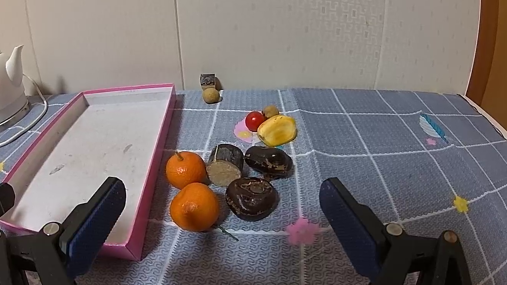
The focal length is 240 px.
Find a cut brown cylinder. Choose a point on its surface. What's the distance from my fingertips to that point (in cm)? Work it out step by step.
Where the fingertips would meet: pixel (223, 173), depth ≈ 12.9 cm
Cut brown cylinder: pixel (225, 163), depth ≈ 21.8 cm
Ahead = object depth - fingertip depth = 21.8 - 12.9 = 8.9 cm
Right of the fingertips ≈ 0.3 cm
Down from the fingertips ≈ 1.5 cm
Total distance = √(ahead² + right² + down²) = √(8.9² + 0.3² + 1.5²) = 9.0 cm
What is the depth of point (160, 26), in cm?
40.9
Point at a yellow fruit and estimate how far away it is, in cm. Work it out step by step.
Position in the image: (277, 130)
Opposite edges: (272, 116), (281, 144)
Span in pixels = √((281 - 272)² + (144 - 116)²) = 29 px
Real span ≈ 3.6 cm
Depth = focal length · real span / span in pixels = 240 · 3.6 / 29 = 29.8 cm
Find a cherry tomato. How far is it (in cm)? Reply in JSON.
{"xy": [256, 118], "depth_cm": 30.9}
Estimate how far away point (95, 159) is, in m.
0.267
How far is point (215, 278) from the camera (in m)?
0.143
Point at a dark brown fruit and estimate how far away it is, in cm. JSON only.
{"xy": [251, 199], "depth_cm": 18.8}
